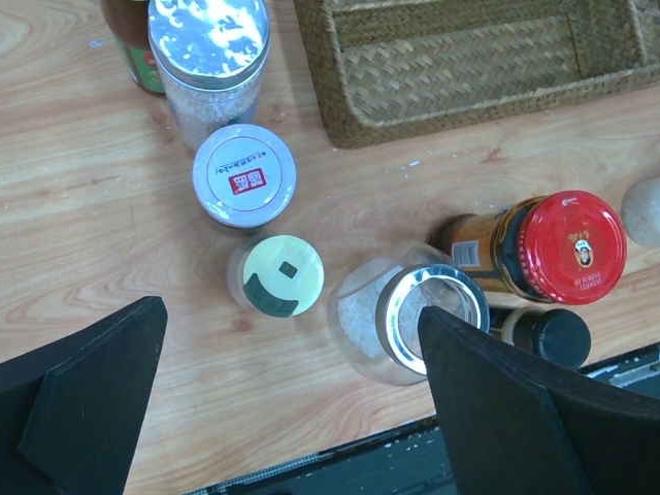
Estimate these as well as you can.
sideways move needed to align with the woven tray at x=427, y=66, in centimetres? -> 11.3 cm right
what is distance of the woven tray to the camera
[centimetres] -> 38.3 cm
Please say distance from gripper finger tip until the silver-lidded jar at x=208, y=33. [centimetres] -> 13.8 cm
